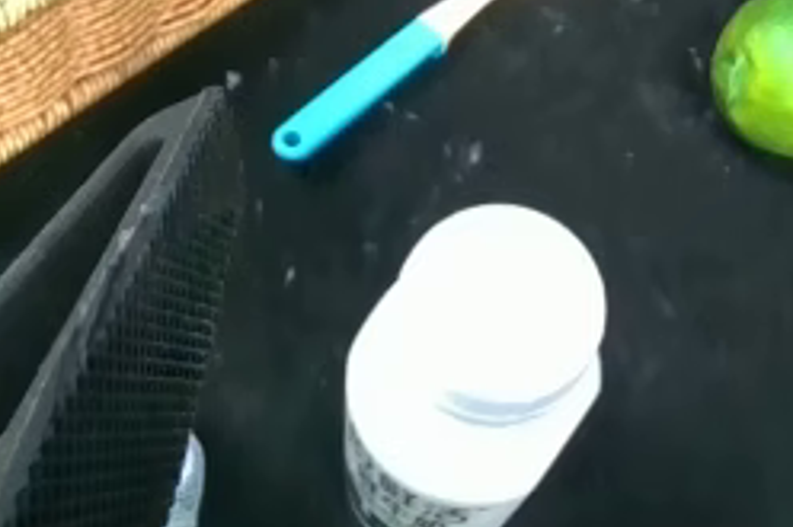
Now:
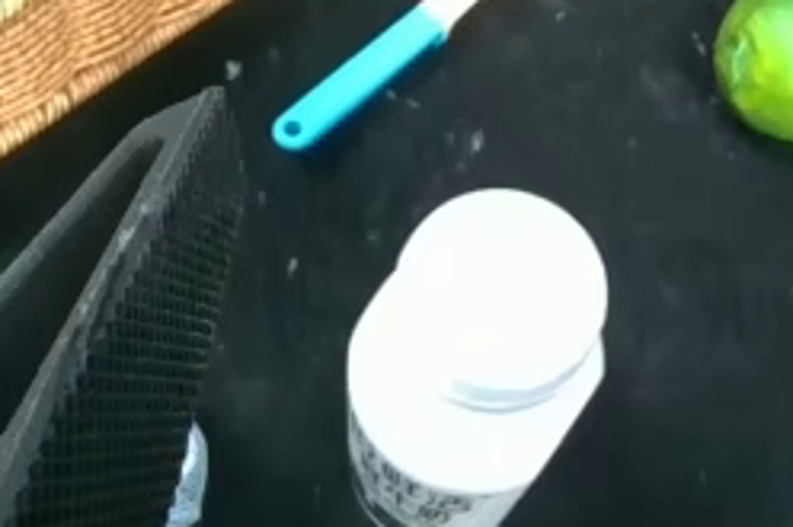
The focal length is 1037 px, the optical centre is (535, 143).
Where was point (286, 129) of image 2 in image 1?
[285, 139]
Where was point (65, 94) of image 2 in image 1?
[66, 102]
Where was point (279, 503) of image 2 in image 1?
[275, 512]
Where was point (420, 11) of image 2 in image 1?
[419, 23]
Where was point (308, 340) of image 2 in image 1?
[306, 349]
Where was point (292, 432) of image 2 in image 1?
[288, 442]
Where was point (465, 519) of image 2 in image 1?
out of view
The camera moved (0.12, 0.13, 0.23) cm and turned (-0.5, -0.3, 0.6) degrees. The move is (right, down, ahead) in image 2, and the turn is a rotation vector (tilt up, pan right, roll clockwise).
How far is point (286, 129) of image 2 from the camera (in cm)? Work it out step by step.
Same point in image 1: (285, 139)
Lens distortion: small
With the camera's turn undone = (285, 139) rotated by (0.5, 0.3, -0.6) degrees = (291, 133)
Disparity in x = 291 - 286 = 5 px, too small to triangulate
Depth: about 34.8 cm
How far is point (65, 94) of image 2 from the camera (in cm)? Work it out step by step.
Same point in image 1: (66, 102)
Lens distortion: small
With the camera's turn undone = (66, 102) rotated by (0.5, 0.3, -0.6) degrees = (72, 98)
Disparity in x = 72 - 65 = 7 px, too small to triangulate
Depth: about 34.6 cm
